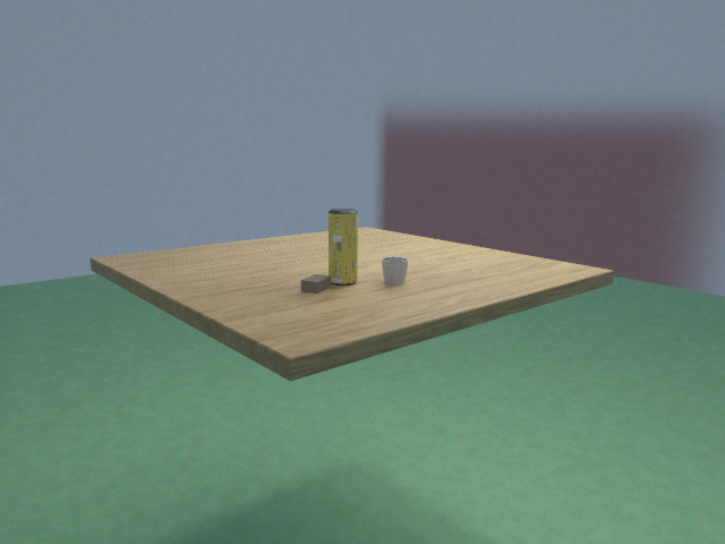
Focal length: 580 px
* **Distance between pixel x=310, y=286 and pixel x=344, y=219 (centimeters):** 13.1 cm
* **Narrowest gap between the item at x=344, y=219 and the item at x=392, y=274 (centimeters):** 4.4 cm
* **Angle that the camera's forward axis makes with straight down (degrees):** 77°
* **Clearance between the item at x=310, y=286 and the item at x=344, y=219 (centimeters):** 1.3 cm
